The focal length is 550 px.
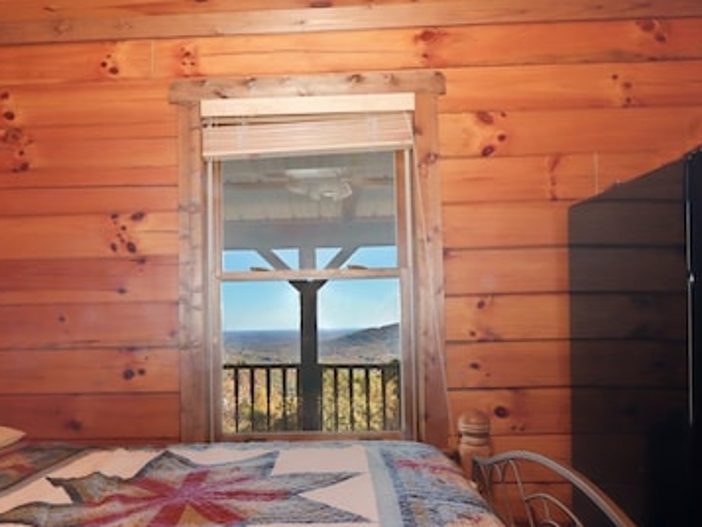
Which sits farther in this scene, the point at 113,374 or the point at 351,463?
the point at 113,374

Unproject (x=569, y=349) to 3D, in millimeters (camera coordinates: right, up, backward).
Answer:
(850, -348, -2294)

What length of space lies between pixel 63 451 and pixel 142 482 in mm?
526

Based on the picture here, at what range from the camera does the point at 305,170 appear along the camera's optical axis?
8.01ft

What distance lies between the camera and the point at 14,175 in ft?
7.34

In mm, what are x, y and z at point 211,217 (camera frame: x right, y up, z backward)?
(-605, 193, -2328)

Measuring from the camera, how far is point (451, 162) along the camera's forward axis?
7.70 ft

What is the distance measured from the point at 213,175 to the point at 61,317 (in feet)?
2.88

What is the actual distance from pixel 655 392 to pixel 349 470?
33.2 inches

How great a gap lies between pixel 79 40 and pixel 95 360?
1.35 m

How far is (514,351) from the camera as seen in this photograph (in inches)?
90.3

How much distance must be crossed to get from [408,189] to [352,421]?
1100 millimetres

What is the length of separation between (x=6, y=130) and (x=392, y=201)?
5.48 ft

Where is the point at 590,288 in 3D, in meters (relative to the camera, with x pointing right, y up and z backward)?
(0.84, -0.10, -2.10)

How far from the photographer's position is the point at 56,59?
7.53 ft

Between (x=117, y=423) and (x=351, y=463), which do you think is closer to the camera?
(x=351, y=463)

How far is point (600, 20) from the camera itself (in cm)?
243

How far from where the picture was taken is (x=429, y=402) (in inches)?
88.3

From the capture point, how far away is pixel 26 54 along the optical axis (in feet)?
7.51

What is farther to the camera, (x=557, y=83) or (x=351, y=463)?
(x=557, y=83)

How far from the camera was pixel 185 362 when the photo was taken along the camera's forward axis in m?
2.21
